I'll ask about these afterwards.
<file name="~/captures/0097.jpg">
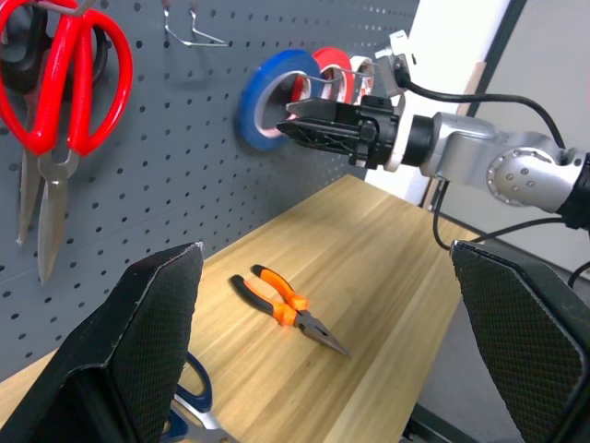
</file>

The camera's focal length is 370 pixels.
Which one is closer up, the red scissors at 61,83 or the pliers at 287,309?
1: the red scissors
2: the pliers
1: the red scissors
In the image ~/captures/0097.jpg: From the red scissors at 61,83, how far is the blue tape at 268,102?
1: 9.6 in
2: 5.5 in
1: 9.6 in
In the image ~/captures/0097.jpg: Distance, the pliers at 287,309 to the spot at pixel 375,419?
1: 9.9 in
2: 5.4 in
2: 5.4 in
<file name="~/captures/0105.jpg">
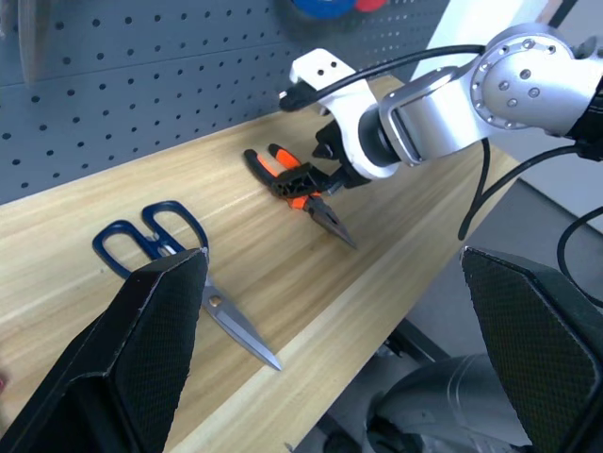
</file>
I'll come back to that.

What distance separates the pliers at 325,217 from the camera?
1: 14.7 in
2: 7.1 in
1: 14.7 in
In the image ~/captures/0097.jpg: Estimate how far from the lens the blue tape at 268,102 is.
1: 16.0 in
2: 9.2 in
1: 16.0 in
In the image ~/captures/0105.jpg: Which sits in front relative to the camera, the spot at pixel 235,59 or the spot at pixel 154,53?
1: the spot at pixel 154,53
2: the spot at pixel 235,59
1: the spot at pixel 154,53
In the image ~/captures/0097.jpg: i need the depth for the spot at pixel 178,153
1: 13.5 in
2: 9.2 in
1: 13.5 in
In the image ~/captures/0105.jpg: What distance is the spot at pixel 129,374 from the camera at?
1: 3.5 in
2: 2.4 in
2: 2.4 in
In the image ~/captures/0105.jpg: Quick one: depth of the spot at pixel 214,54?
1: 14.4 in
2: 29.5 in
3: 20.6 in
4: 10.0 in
1: 14.4 in
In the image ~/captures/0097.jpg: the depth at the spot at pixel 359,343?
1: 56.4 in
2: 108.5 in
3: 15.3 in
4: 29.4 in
3: 15.3 in
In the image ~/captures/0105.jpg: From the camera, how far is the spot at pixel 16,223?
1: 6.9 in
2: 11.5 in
2: 11.5 in
